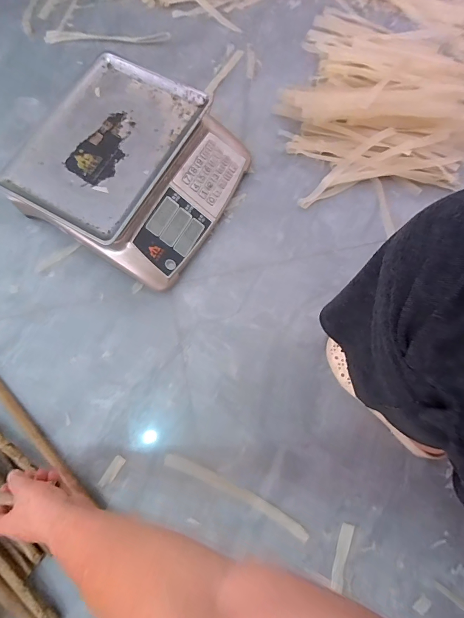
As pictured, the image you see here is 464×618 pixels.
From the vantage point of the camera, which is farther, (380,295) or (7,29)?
(7,29)

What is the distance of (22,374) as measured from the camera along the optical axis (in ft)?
1.893

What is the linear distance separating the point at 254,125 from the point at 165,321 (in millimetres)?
474

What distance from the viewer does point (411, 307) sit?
0.752 ft

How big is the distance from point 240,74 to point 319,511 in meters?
0.894

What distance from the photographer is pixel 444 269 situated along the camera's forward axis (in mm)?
213

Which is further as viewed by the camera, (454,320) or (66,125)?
(66,125)

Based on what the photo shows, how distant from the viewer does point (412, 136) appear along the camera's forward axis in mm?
680

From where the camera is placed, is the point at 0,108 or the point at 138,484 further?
the point at 0,108

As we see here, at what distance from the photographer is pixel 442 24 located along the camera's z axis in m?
0.777

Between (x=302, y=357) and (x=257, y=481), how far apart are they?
8.55 inches

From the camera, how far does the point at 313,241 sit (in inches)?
25.68

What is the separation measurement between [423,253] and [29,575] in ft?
2.166

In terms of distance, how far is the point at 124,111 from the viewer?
60.2 cm

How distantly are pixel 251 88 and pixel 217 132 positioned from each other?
21.0 cm

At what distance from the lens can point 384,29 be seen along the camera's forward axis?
80.1 centimetres

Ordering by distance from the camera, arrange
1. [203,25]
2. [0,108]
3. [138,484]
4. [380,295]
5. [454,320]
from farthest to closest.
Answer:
[203,25] > [0,108] > [138,484] > [380,295] > [454,320]

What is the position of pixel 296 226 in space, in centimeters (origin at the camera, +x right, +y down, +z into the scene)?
(12.6, -16.3, 65.8)

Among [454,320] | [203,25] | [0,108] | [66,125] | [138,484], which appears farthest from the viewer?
[203,25]

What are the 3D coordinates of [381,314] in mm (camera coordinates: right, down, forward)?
(120, 4, 275)

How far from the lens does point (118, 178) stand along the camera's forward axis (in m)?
0.565

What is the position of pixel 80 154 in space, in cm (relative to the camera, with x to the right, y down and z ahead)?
(-26.6, -27.2, 57.4)

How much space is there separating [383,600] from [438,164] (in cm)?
75.5
